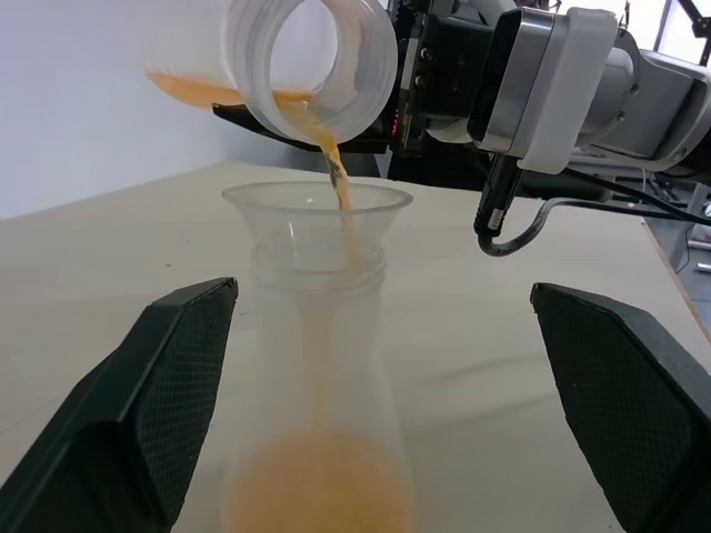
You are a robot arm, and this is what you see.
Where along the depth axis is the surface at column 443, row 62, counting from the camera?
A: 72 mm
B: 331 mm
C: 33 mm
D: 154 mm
D
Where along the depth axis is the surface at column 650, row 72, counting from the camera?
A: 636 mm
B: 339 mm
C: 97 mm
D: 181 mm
D
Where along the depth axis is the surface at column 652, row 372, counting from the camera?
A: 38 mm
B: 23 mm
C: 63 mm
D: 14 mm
C
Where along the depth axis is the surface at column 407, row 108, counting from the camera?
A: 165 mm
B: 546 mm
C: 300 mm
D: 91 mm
A
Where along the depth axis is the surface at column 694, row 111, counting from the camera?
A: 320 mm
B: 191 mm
B
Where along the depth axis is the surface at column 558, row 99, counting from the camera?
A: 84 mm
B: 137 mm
B
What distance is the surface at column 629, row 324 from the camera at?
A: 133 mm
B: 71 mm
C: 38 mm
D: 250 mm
B
